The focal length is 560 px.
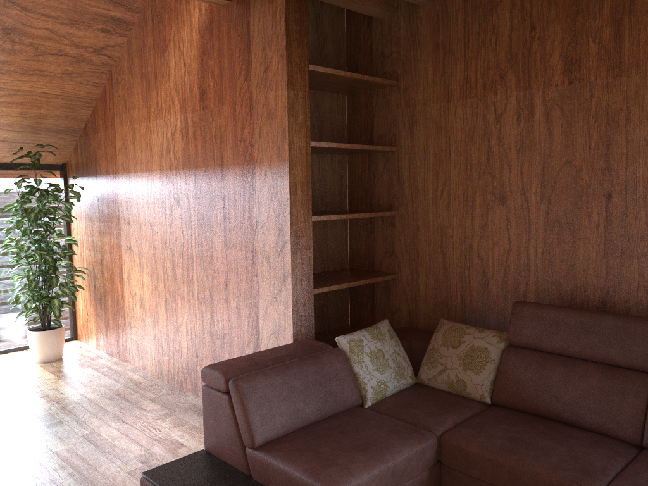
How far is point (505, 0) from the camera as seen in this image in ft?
9.06

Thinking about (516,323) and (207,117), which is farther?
(207,117)

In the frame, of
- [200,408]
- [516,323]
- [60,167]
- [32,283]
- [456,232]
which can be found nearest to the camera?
[516,323]

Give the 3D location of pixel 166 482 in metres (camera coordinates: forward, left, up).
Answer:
(2.15, 0.64, -0.91)

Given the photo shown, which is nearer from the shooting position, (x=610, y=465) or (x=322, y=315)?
(x=610, y=465)

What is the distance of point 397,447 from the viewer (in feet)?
7.06

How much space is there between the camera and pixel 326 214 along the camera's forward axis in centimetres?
309

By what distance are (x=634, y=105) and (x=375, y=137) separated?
146 cm

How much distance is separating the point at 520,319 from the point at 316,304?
4.36 feet

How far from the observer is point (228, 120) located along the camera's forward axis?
3.08 metres

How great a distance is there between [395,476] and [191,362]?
6.18 feet

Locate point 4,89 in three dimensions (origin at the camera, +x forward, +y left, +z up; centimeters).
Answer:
(383, 224, 107)

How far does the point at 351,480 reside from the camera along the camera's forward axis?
76.2 inches

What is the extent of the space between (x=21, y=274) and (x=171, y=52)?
2151 mm

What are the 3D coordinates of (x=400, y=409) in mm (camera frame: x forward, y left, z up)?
(2504, -302, -727)

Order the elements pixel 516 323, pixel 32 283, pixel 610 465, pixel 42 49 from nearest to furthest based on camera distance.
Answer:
pixel 610 465, pixel 516 323, pixel 42 49, pixel 32 283

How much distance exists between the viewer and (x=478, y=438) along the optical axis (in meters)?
2.20

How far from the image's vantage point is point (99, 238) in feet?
14.7

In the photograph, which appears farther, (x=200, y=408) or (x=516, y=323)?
(x=200, y=408)

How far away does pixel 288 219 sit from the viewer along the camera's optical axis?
2.77 meters

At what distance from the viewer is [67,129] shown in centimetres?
445

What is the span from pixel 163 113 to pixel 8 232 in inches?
65.3

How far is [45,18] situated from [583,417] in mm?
3668
